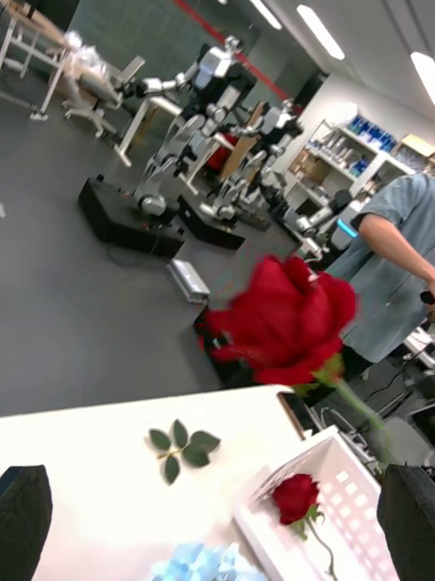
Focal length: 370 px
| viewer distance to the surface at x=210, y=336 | 89.8in |
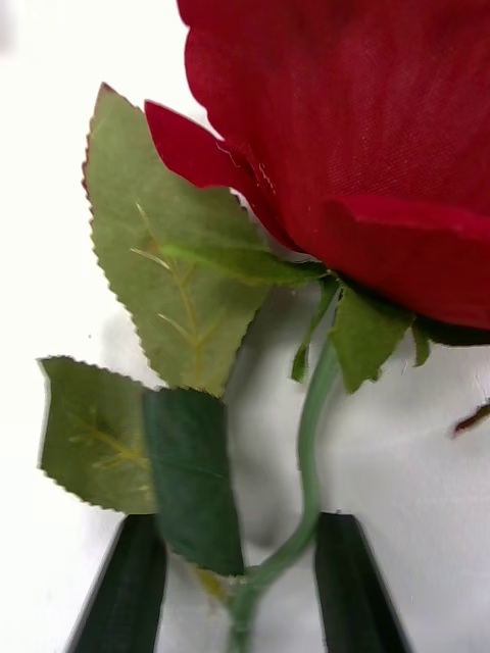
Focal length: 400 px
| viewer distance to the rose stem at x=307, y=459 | 4.2in |
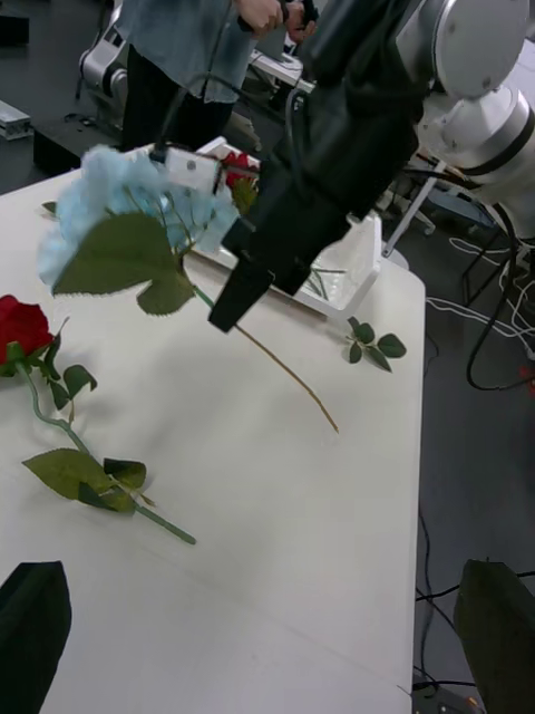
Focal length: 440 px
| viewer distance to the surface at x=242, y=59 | 48.0in |
